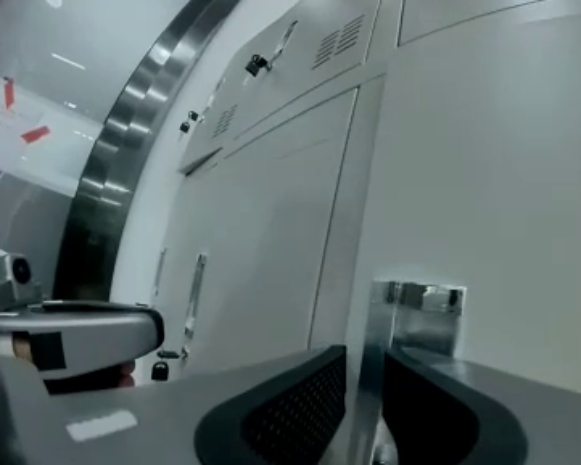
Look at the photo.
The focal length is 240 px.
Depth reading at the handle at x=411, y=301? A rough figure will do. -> 10cm
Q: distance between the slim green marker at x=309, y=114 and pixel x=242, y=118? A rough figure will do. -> slim green marker not found
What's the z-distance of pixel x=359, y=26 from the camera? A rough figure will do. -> 21cm
